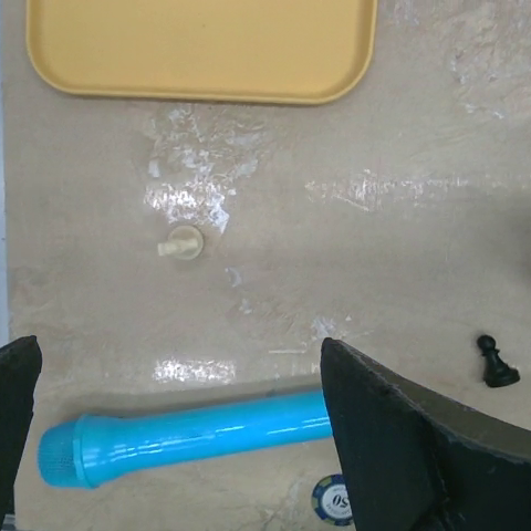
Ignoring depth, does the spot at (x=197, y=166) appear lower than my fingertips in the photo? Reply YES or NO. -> NO
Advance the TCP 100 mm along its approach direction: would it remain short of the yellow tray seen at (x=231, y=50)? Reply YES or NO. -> YES
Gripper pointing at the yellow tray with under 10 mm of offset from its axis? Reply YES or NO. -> NO
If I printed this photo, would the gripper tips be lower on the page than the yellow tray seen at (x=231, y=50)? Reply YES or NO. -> YES
